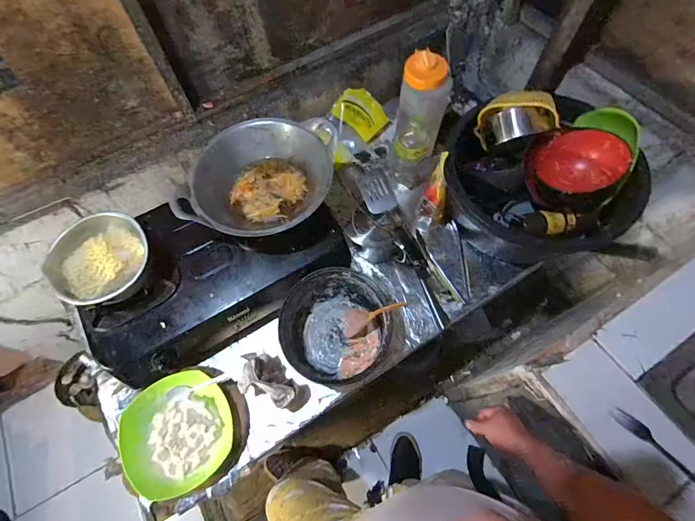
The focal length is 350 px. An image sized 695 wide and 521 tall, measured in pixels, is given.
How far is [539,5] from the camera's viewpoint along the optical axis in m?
0.994

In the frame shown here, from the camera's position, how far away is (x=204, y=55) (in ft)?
2.735

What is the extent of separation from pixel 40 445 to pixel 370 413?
1.307 meters

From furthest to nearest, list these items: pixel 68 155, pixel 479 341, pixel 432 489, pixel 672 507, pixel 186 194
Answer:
pixel 479 341, pixel 68 155, pixel 186 194, pixel 672 507, pixel 432 489

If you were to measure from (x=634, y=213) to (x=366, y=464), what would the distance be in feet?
3.694

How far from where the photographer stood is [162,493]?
66.9cm

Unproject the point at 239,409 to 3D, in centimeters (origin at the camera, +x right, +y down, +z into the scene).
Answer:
(-23.7, 32.6, 76.1)

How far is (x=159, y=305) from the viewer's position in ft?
2.499

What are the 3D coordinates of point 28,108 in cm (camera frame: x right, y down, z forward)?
(-69.5, -33.1, 74.5)

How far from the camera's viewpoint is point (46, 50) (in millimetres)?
677

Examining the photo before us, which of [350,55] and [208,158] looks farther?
[350,55]

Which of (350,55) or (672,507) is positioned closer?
(672,507)

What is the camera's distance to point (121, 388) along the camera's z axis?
0.801 m

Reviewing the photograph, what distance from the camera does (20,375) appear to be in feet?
4.770

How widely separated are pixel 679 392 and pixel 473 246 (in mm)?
463

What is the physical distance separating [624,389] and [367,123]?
879 millimetres

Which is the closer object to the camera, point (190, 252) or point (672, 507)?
point (672, 507)

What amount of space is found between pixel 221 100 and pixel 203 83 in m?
0.061

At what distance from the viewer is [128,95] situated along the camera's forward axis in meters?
0.818

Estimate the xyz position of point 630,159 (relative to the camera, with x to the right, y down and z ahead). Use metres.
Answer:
(0.558, -0.200, 0.699)

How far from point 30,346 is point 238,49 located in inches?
47.20

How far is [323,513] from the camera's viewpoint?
0.622 meters

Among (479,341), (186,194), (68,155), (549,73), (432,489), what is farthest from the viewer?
(479,341)
